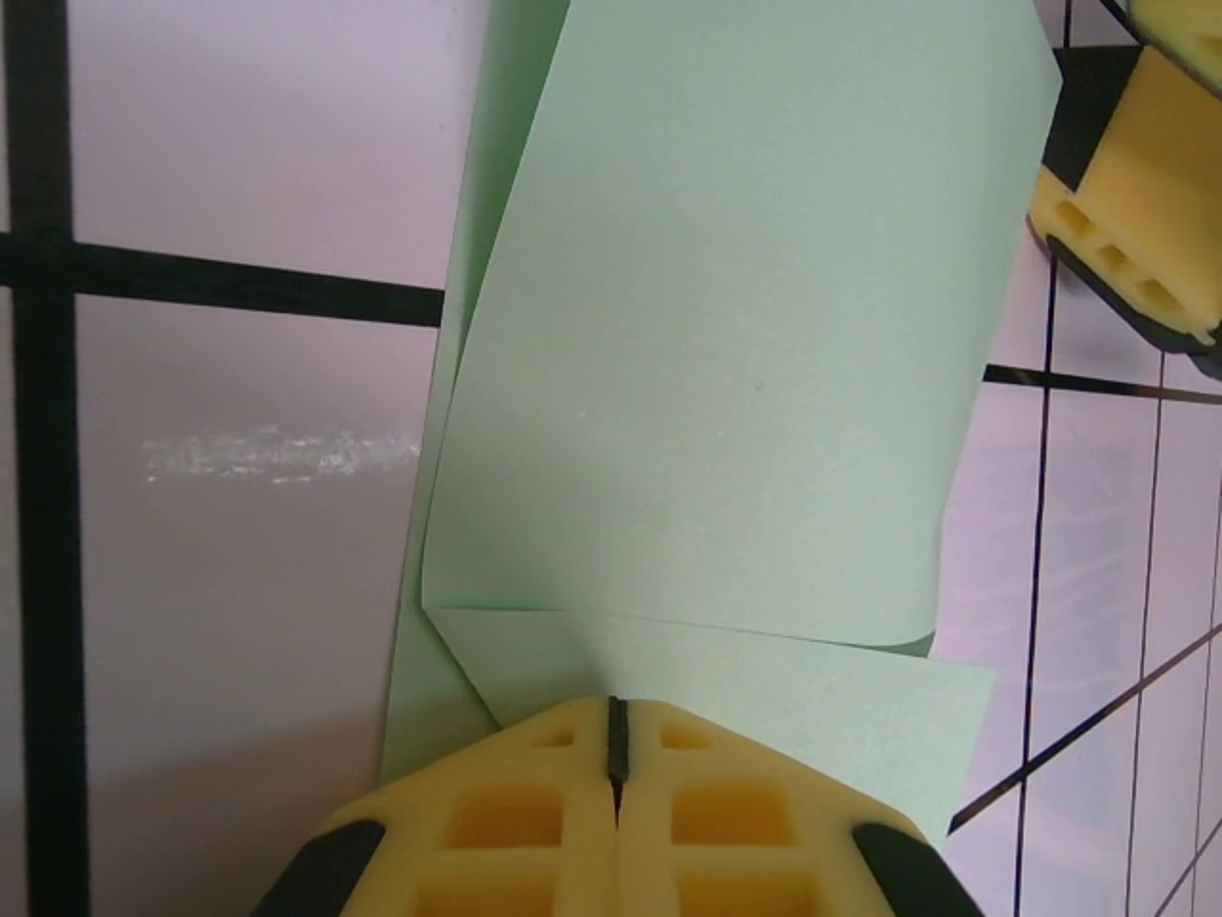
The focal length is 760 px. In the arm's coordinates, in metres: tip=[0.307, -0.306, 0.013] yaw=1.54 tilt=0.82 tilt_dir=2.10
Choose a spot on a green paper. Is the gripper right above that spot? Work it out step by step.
Green paper: at (837, 707)
Spot straight below the gripper: (597, 728)
Offset right in the picture ≈ 0.054 m
Offset up in the picture ≈ -0.012 m, after correcting for the viewing angle (in raw pixels, the point is above the landing spot)
Picture right, in the arm's axes = (cos(yaw), sin(yaw)) = (cos(1.54), sin(1.54)) = (0.031, 1.000)
Picture up, in the arm's axes = (-sin(yaw), cos(yaw)) = (-1.000, 0.031)
Move = offset right * picture right + offset up * picture up = 0.054 * (0.031, 1.000) + (-0.012) * (-1.000, 0.031) = (0.014, 0.054) m
New position = tip + move = (0.307, -0.306) + (0.014, 0.054) = (0.321, -0.252) m
Distance to move = sqrt(0.014^2 + 0.054^2) = 0.056 m
Lined up (within 0.02 m)? 0.056 >= 0.02, so no
